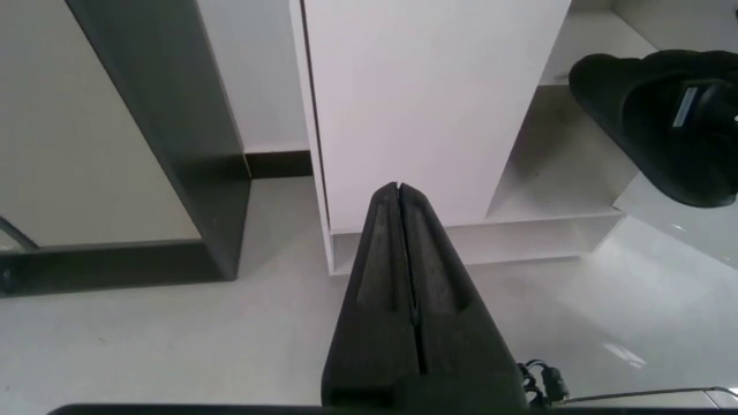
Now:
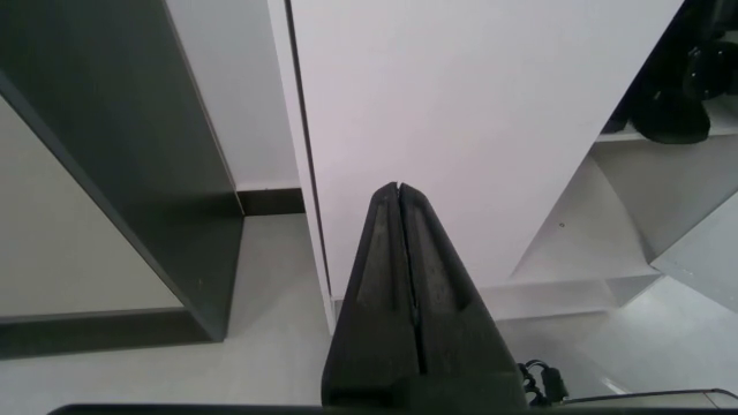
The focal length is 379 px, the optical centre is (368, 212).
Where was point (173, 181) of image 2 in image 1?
[194, 129]
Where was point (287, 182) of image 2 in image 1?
[293, 145]
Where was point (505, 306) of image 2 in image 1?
[487, 251]
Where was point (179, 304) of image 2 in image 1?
[198, 239]
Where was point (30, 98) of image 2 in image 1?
[96, 32]
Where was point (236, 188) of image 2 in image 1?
[244, 151]
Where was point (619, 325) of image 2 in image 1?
[594, 272]
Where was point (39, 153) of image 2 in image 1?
[98, 81]
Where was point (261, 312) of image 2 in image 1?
[268, 259]
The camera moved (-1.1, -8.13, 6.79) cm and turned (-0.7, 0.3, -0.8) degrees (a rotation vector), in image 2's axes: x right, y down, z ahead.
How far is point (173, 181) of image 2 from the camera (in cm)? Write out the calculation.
Same point in image 1: (194, 129)
Lens distortion: small
With the camera's turn undone = (194, 129) rotated by (0.7, -0.3, 0.8) degrees = (192, 121)
Disparity in y = 121 − 181 = -60 px
Pixels from centre = 121 − 212 = -91 px
Depth = (focal length × move down − pixels from centre × move ahead) / disparity = (379 × (-8.13) − (-91) × 6.79) / (-60) = (-3081.27 − (-617.89)) / (-60) = -2463.38 / (-60) = 41.1 cm
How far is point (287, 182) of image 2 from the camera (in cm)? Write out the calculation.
Same point in image 1: (293, 145)
Lens distortion: small
With the camera's turn undone = (293, 145) rotated by (0.7, -0.3, 0.8) degrees = (292, 139)
Disparity in y = 139 − 182 = -43 px
Pixels from centre = 139 − 212 = -73 px
Depth = (focal length × move down − pixels from centre × move ahead) / disparity = (379 × (-8.13) − (-73) × 6.79) / (-43) = (-3081.27 − (-495.67)) / (-43) = -2585.6 / (-43) = 60.1 cm
